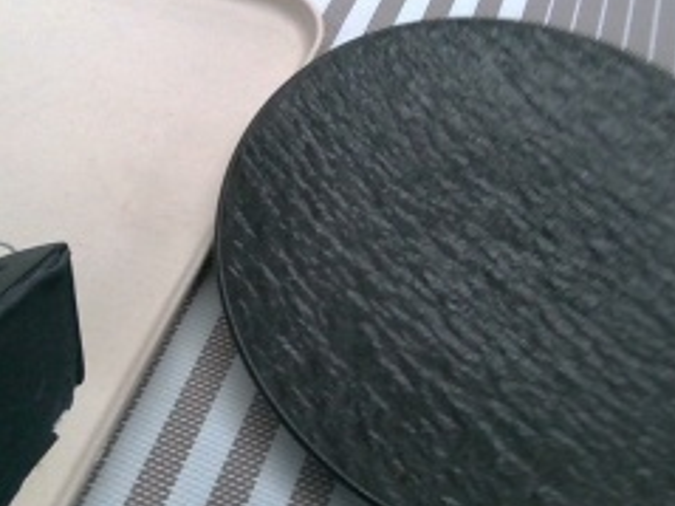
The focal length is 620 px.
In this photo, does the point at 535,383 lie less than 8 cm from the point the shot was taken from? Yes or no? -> no
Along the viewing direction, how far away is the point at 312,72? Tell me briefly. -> It's 24.2 cm away.
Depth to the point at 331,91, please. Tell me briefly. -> That's 23.9 cm.
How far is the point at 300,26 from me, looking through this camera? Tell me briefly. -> 28.1 cm or so.
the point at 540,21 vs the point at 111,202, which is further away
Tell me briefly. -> The point at 540,21 is further.
